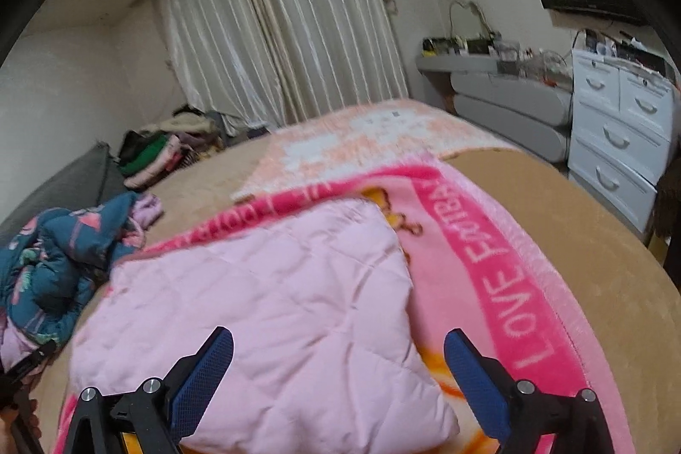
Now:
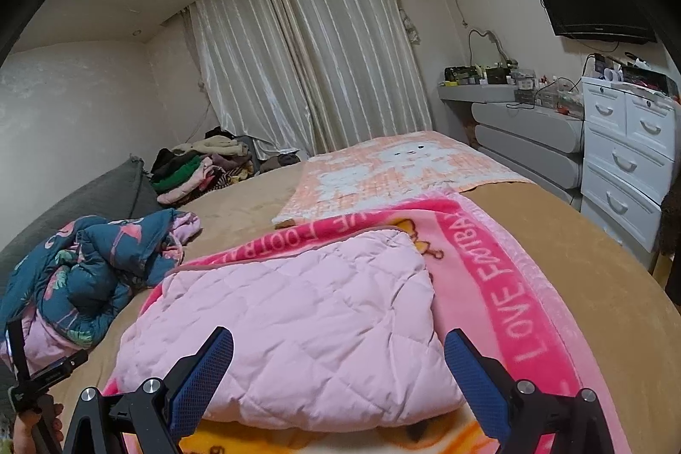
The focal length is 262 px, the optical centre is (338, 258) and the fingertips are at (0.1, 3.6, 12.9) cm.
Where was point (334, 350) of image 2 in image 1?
[276, 367]
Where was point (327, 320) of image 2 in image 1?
[268, 323]
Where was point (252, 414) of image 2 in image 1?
[188, 441]
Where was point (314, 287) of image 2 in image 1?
[255, 277]
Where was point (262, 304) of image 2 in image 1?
[196, 300]
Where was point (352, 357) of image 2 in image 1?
[299, 375]
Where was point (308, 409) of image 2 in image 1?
[246, 444]
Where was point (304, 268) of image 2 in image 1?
[248, 252]
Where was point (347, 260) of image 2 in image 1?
[299, 240]
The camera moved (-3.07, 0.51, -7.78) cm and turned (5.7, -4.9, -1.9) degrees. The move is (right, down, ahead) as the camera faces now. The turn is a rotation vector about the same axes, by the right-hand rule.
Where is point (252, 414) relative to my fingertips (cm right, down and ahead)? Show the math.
Same point in image 1: (188, 441)
Lens distortion: too large to triangulate
Depth by eye ~ 22.7 cm
Right of the camera ~ -9.0 cm
Down from the camera ~ 16.3 cm
From the fingertips = (right, down, depth) - fingertips = (-9.0, 16.3, 22.7) - (0.1, 3.6, 12.9) = (-9.1, 12.7, 9.8) cm
Is that point where the fingertips would close? no
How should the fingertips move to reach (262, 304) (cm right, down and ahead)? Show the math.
Same point in image 1: (196, 300)
Lens distortion: too large to triangulate
Depth by eye ~ 32.5 cm
Right of the camera ~ -9.9 cm
Down from the camera ~ 6.0 cm
From the fingertips = (right, down, depth) - fingertips = (-9.9, 6.0, 32.5) - (0.1, 3.6, 12.9) = (-10.0, 2.4, 19.6) cm
Is that point where the fingertips would close? no
